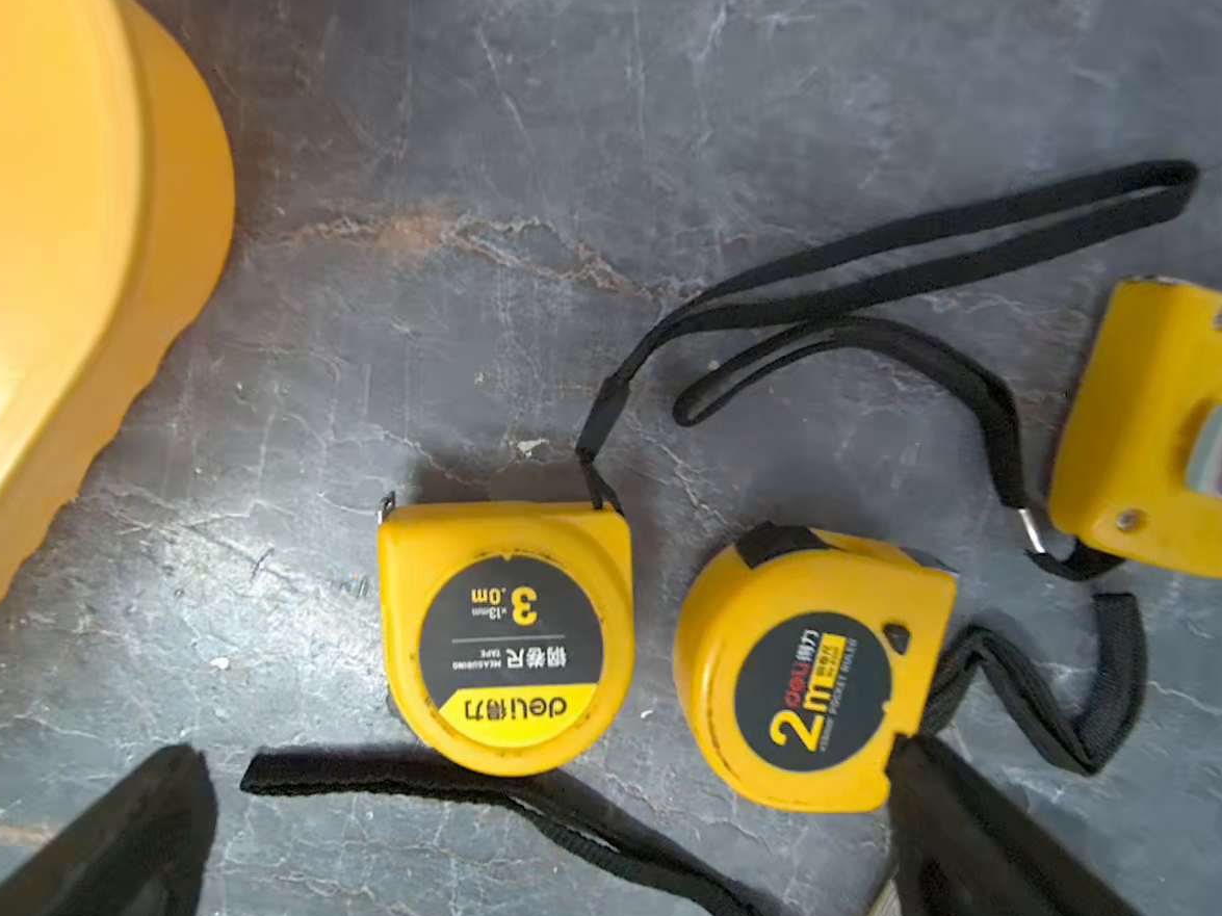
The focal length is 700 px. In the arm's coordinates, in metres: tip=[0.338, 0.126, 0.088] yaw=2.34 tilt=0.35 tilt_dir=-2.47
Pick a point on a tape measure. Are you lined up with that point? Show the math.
Tape measure: pixel (505, 584)
Going straight down, the gripper lands at: (539, 633)
Gap right in the picture ≈ -0.007 m
Gap up in the picture ≈ 0.010 m
Picture right, in the arm's axes = (cos(yaw), sin(yaw)) = (cos(2.34), sin(2.34)) = (-0.696, 0.718)
Picture up, in the arm's axes = (-sin(yaw), cos(yaw)) = (-0.718, -0.696)
Move = gap right * picture right + gap up * picture up = -0.007 * (-0.696, 0.718) + 0.010 * (-0.718, -0.696) = (-0.002, -0.012) m
Target = tip + move = (0.338, 0.126) + (-0.002, -0.012) = (0.336, 0.114) m
Distance to move = sqrt((-0.002)^2 + (-0.012)^2) = 0.012 m
Lined up (within 0.02 m)? 0.012 < 0.02, so yes
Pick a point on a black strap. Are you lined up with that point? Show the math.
Black strap: pixel (630, 853)
Going straight down, the gripper lands at: (539, 633)
Gap right in the picture ≈ 0.024 m
Gap up in the picture ≈ -0.070 m
Picture right, in the arm's axes = (cos(yaw), sin(yaw)) = (cos(2.34), sin(2.34)) = (-0.696, 0.718)
Picture up, in the arm's axes = (-sin(yaw), cos(yaw)) = (-0.718, -0.696)
Move = gap right * picture right + gap up * picture up = 0.024 * (-0.696, 0.718) + (-0.070) * (-0.718, -0.696) = (0.034, 0.066) m
Target = tip + move = (0.338, 0.126) + (0.034, 0.066) = (0.372, 0.192) m
Distance to move = sqrt(0.034^2 + 0.066^2) = 0.074 m
Lined up (within 0.02 m)? 0.074 >= 0.02, so no
